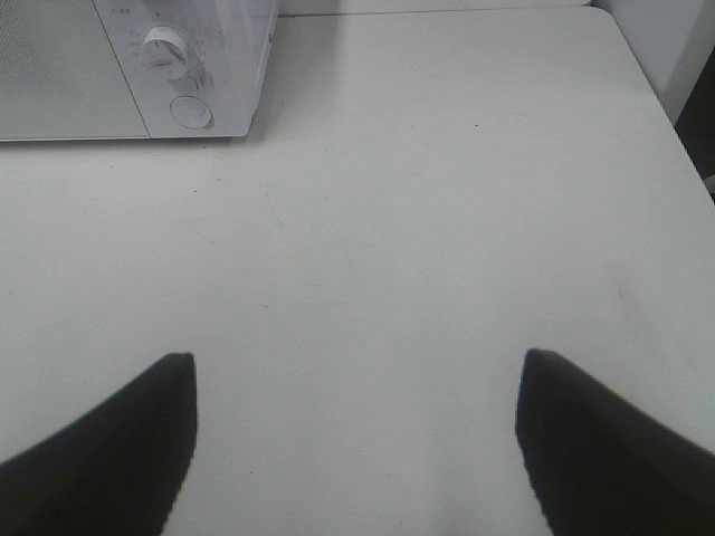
If you covered the left half of this photo with your hand, would most of the knob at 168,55 still be visible? Return JSON.
Answer:
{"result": "no"}
If a marble started at the microwave at 93,67 and rolled straight toward the right edge of the photo, would it cross the photo's centre line? Return JSON.
Answer:
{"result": "yes"}
Someone sharing the camera's viewpoint is told to glance toward the knob. With 12 o'clock straight ahead, should they glance nearer 9 o'clock or 3 o'clock? Return JSON.
Answer:
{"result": "9 o'clock"}
